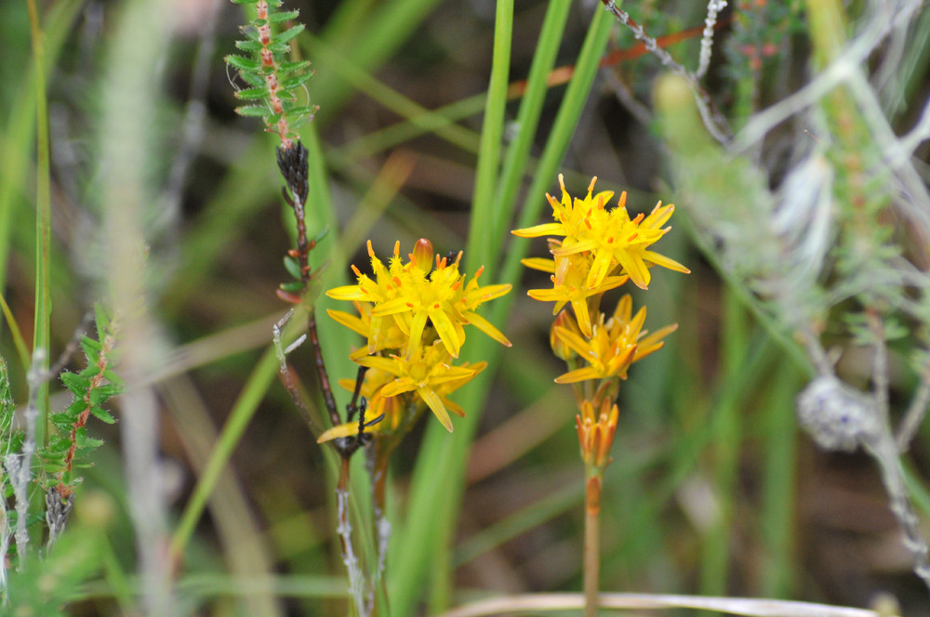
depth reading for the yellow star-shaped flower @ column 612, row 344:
107 millimetres
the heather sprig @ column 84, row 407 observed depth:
99 millimetres
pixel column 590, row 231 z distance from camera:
104 millimetres
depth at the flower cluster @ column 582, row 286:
107 millimetres
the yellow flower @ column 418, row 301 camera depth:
100 millimetres
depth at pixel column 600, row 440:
109 millimetres
